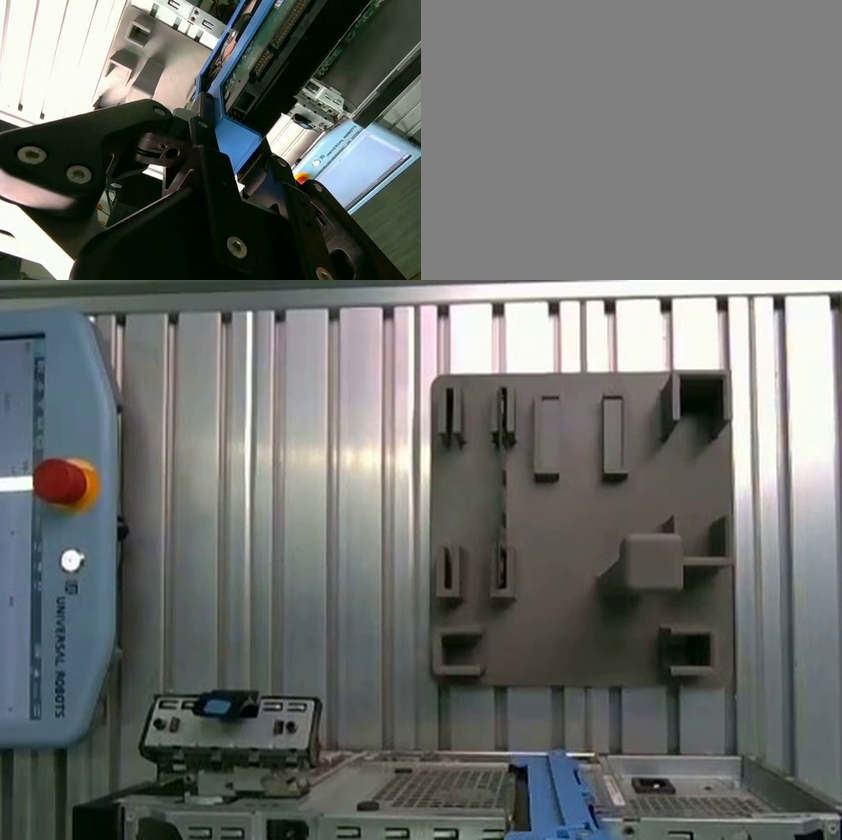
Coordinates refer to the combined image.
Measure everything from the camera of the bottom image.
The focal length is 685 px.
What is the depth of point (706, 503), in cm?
46.9
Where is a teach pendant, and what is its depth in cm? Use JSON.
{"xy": [33, 526], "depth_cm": 45.2}
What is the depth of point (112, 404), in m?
0.453
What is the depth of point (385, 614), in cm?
48.1
